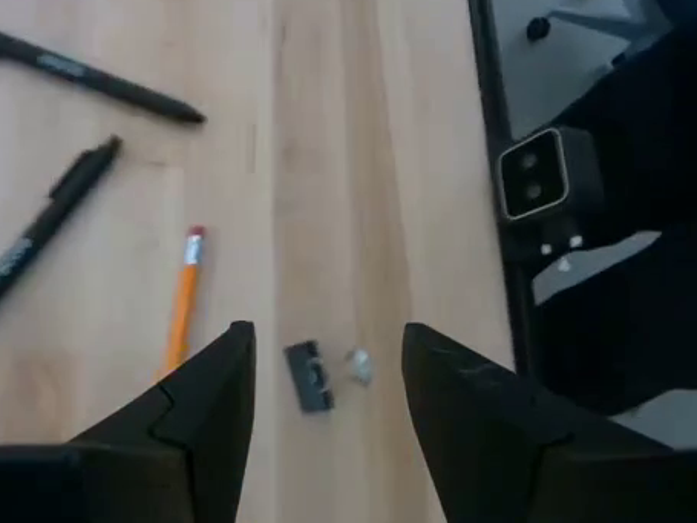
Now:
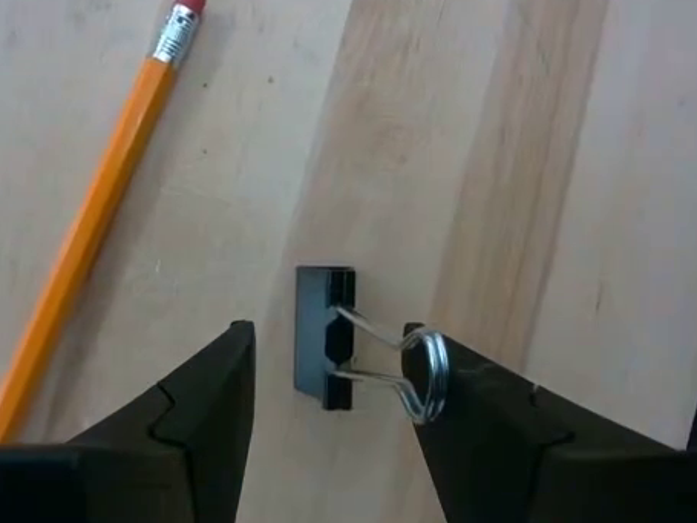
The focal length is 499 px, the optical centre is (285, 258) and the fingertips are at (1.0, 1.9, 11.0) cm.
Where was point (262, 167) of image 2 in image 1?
[252, 304]
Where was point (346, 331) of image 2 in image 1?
[321, 371]
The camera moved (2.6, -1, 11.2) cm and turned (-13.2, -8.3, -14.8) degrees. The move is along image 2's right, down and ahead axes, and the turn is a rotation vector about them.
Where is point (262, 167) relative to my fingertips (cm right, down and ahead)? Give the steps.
Same point in image 1: (252, 304)
Lens distortion: small
Without the rotation = (252, 304) rotated by (13.2, 8.3, 14.8) degrees = (328, 189)
Disparity in x = 328 − 262 = 66 px
Pixels from centre = 328 − 285 = 43 px
Depth = (focal length × move right − pixels from centre × move ahead) / disparity = (499 × 2.6 − 43 × 11.2) / 66 = (1297.4 − 481.6) / 66 = 815.8 / 66 = 12.4 cm
Right of the camera = (x − centre x) × depth / focal length = (262 − 285) × 12.4 / 499 = -0.6 cm
Down from the camera = (y − centre y) × depth / focal length = (167 − 258) × 12.4 / 499 = -2.3 cm
From the fingertips = (right, down, depth) − fingertips = (-0.6, -2.3, 12.4) − (1.0, 1.9, 11.0) = (-1.6, -4.2, 1.4) cm
Is that point where the fingertips would close? no
